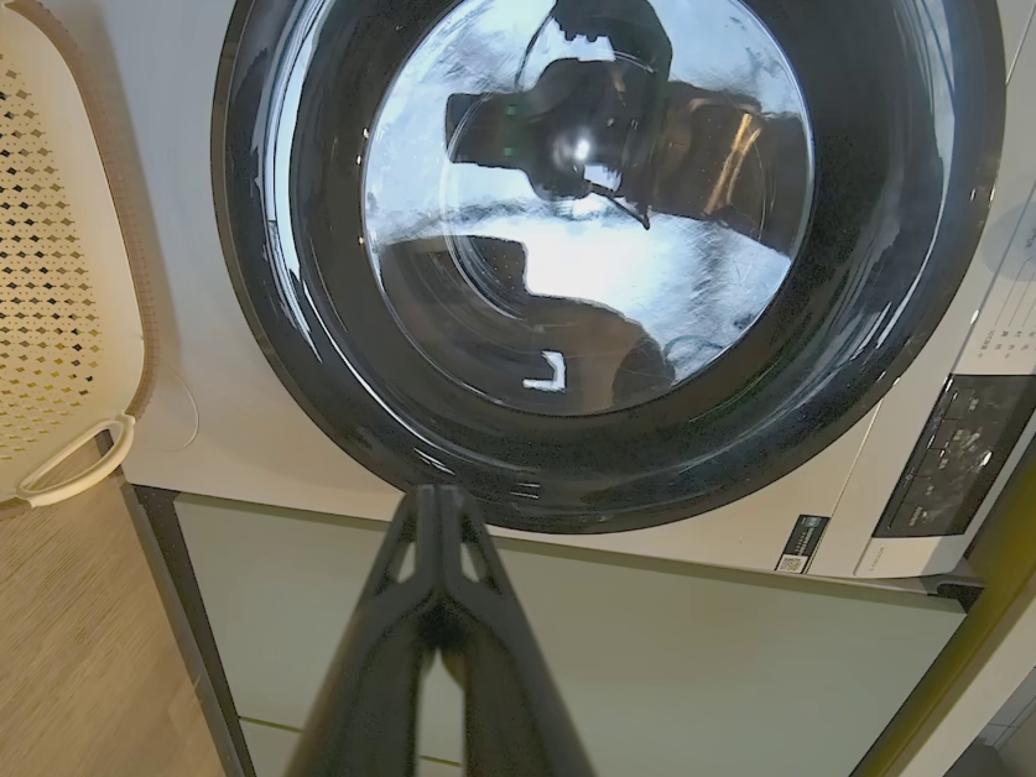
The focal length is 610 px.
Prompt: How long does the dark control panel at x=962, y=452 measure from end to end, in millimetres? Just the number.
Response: 140

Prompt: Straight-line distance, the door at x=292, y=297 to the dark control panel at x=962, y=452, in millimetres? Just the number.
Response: 503

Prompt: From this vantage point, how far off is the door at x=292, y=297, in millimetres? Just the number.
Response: 448

